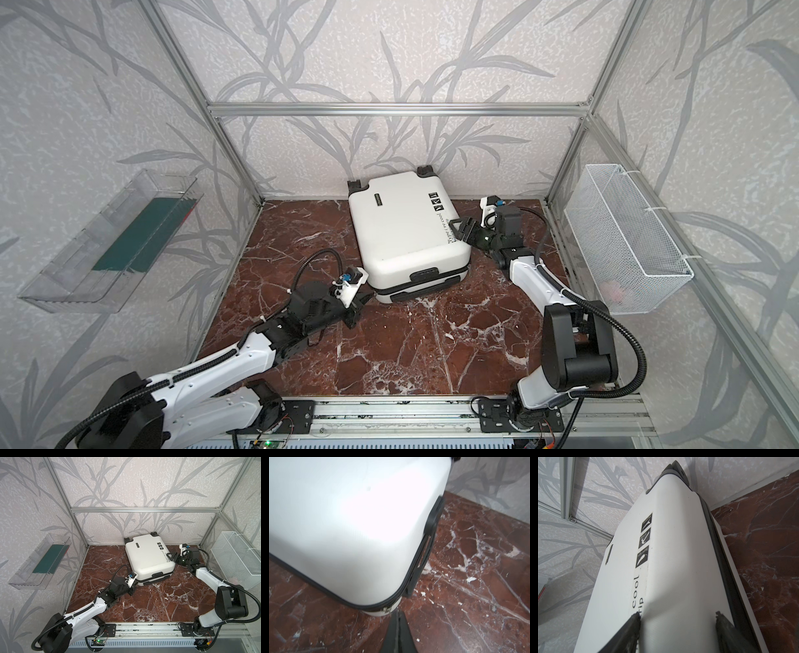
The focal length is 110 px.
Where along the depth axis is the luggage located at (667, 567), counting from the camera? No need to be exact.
0.10 m.
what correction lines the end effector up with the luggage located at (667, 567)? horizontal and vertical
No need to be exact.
Left 0.01 m, then up 0.03 m.
